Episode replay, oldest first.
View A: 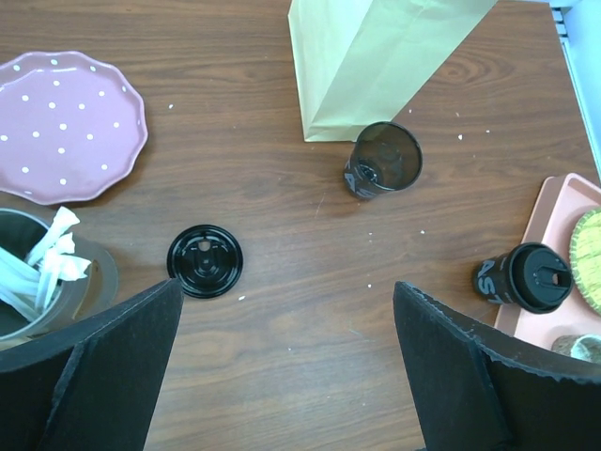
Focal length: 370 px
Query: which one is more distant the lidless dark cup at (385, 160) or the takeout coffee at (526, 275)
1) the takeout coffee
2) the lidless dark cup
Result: 2) the lidless dark cup
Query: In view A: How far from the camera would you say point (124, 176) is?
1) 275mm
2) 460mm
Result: 2) 460mm
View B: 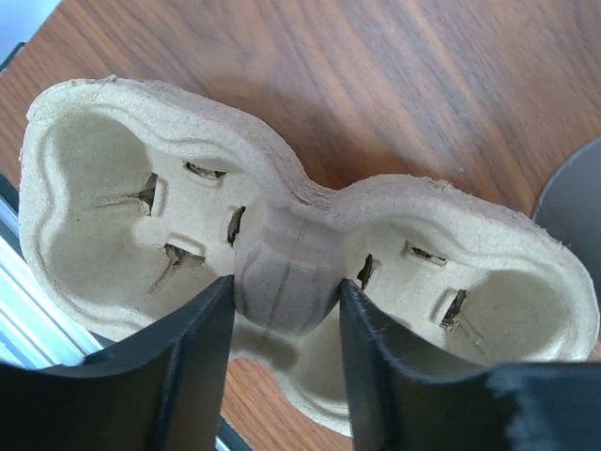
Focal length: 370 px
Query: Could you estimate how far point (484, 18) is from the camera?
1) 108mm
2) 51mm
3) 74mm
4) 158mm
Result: 4) 158mm
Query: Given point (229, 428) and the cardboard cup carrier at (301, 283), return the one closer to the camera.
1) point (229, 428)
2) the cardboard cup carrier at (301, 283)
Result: 2) the cardboard cup carrier at (301, 283)
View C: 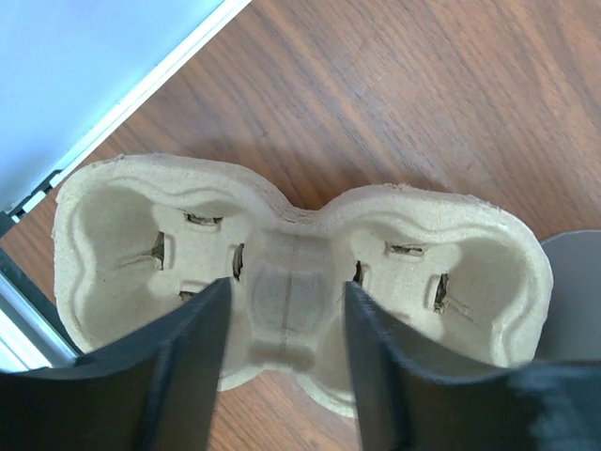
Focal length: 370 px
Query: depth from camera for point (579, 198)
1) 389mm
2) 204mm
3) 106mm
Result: 2) 204mm
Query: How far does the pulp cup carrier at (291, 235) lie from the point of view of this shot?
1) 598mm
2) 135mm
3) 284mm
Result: 2) 135mm
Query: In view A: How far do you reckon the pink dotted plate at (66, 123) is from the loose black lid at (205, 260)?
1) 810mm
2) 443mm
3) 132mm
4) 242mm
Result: 4) 242mm
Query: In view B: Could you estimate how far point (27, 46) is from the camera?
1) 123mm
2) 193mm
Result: 2) 193mm
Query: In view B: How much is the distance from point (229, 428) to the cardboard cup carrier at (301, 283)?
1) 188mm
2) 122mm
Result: 1) 188mm
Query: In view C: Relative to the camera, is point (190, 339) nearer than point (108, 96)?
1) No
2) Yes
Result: 2) Yes
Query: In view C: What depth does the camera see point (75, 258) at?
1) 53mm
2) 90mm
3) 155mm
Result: 3) 155mm
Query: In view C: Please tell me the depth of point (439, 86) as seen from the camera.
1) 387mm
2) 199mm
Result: 2) 199mm
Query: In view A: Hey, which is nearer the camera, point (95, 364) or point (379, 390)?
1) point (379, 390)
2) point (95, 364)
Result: 2) point (95, 364)
